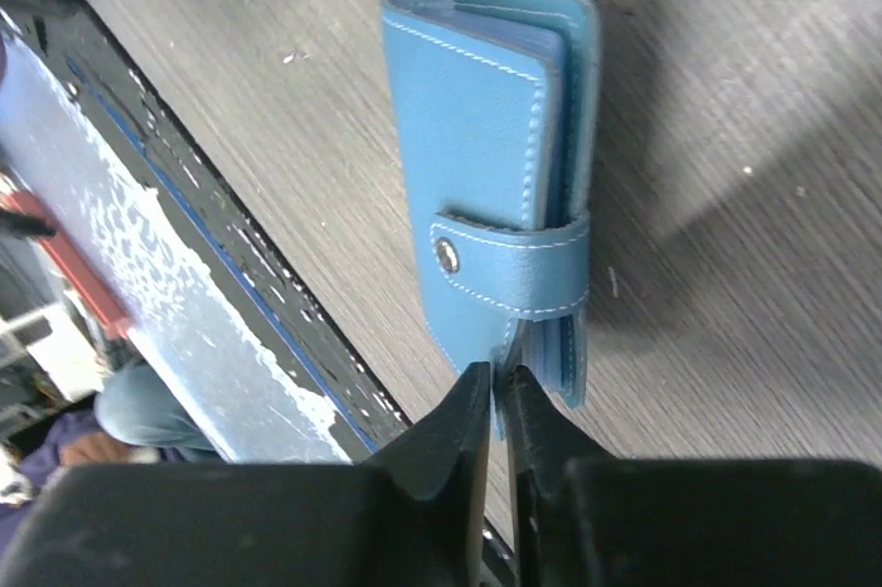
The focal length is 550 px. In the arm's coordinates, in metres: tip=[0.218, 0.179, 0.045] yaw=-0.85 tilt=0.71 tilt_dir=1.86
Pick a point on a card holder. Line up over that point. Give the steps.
Card holder: pixel (492, 62)
Spot straight below the gripper: (495, 375)
Gap right in the image ~ -0.003 m
Gap up in the image ~ 0.078 m
Image right, in the arm's axes = (cos(yaw), sin(yaw)) = (cos(-0.85), sin(-0.85)) = (0.660, -0.751)
Image up, in the arm's axes = (-sin(yaw), cos(yaw)) = (0.751, 0.660)
Move = gap right * image right + gap up * image up = -0.003 * (0.660, -0.751) + 0.078 * (0.751, 0.660) = (0.057, 0.054) m
Target = tip + move = (0.218, 0.179) + (0.057, 0.054) = (0.275, 0.233) m
Distance to move = sqrt(0.057**2 + 0.054**2) = 0.079 m
Already lined up (within 0.02 m)? 0.079 >= 0.02, so no
